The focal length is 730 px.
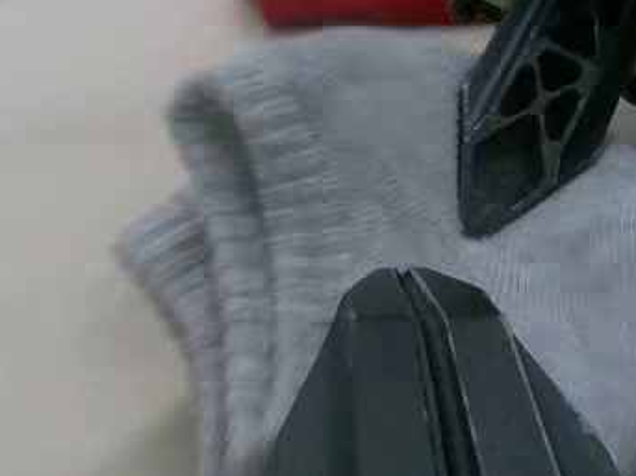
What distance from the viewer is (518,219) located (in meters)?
0.13

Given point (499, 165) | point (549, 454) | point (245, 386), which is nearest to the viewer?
point (549, 454)

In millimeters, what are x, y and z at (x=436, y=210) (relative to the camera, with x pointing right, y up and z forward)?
(21, 5, 127)

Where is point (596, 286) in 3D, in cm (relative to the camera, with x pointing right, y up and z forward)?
(4.7, -0.8, 12.4)

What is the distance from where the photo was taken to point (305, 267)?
110mm

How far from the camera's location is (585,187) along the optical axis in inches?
5.65

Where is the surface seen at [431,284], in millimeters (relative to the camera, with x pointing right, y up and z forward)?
(13, -5, 84)

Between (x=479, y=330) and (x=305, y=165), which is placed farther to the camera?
(x=305, y=165)

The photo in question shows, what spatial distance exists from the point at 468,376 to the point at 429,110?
78 mm

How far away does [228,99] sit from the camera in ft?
0.37

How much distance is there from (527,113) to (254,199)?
64 millimetres

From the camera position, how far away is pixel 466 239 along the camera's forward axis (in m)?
0.13

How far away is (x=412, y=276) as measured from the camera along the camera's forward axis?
8.5 centimetres

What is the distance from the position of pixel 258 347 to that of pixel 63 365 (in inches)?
2.97

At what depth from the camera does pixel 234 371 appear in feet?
0.33

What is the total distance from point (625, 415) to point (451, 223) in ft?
0.14

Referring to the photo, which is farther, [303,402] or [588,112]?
[588,112]

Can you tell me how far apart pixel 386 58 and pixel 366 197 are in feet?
0.10

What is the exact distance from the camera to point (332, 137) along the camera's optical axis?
0.12 metres

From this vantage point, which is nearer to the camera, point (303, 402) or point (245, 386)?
point (303, 402)

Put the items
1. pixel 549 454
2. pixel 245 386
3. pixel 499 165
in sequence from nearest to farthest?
pixel 549 454
pixel 245 386
pixel 499 165

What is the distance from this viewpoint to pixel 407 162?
0.423 feet
